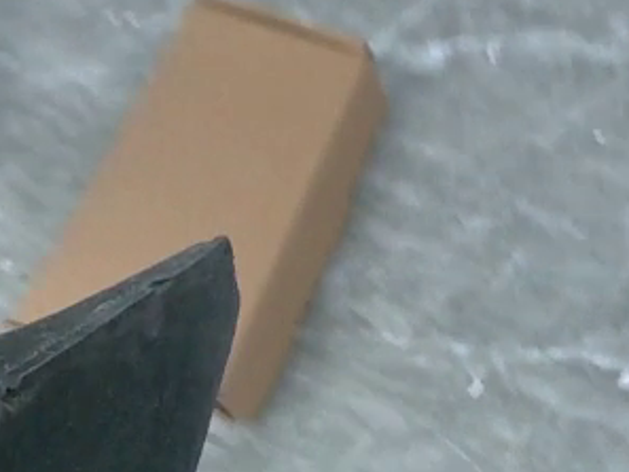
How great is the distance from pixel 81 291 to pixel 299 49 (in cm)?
14.6

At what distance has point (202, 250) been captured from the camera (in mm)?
147

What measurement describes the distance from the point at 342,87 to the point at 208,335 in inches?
12.34

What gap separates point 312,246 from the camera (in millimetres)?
450

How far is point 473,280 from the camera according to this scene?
18.18 inches

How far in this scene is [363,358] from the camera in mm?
454

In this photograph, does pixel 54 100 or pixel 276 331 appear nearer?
pixel 276 331

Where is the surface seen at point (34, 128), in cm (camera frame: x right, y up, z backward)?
(-13.7, 5.6, -50.8)

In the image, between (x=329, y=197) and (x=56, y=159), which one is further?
(x=56, y=159)

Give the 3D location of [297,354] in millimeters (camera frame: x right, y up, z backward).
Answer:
(-5, -56, -457)

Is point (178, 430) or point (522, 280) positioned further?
point (522, 280)

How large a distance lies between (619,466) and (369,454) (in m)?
0.117

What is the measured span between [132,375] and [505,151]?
1.275 feet

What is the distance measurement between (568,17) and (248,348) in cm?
25.9

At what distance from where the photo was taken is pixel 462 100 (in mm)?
497

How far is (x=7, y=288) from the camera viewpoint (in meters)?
0.480

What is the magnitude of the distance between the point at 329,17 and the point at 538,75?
0.122 m

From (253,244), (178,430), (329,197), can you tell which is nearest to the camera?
(178,430)

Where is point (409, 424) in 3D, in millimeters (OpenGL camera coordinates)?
(46, -88, -441)

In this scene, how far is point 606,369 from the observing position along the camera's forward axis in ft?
1.446

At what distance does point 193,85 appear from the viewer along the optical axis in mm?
451

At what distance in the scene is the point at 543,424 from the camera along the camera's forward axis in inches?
17.13

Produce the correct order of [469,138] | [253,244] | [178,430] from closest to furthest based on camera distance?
[178,430], [253,244], [469,138]
